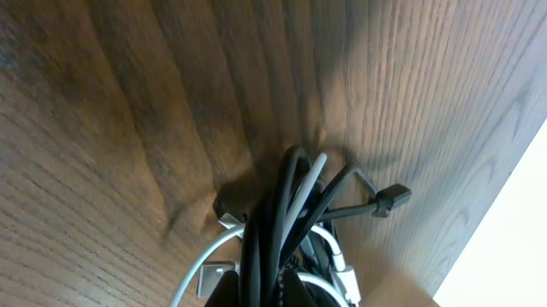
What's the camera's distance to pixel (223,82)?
Somewhere near 9.9 cm.
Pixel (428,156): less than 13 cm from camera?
no
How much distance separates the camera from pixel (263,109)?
It's roughly 11.5 cm from the lens.
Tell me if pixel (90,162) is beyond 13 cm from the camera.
no
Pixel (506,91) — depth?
25.0 cm, roughly.
